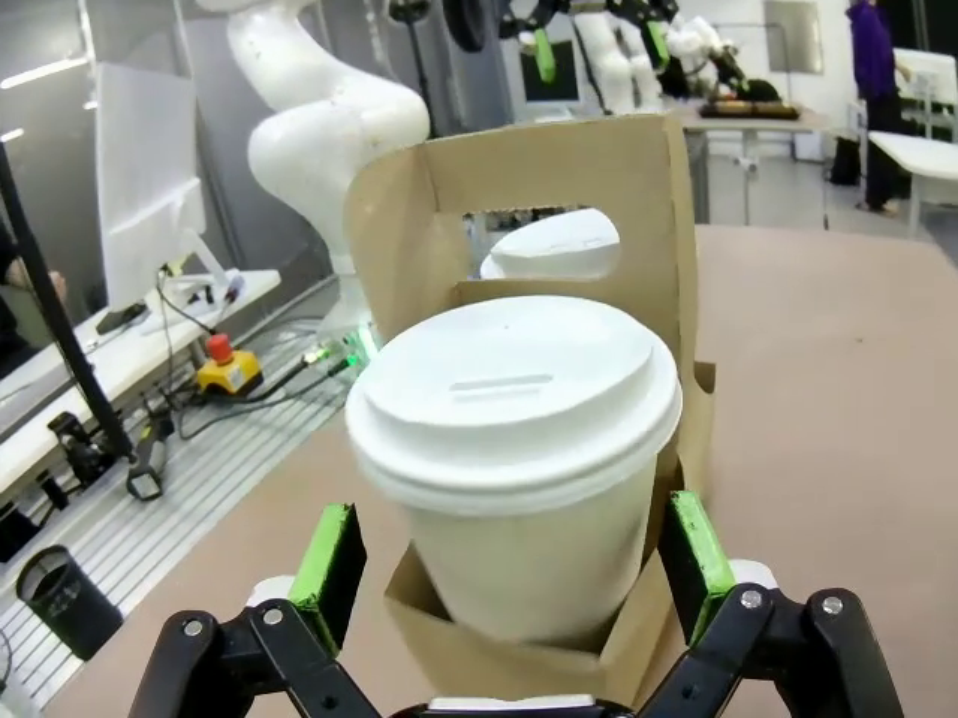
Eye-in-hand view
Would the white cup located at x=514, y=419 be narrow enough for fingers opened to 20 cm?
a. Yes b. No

a. Yes

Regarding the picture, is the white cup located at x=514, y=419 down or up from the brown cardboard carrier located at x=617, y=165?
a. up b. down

b. down

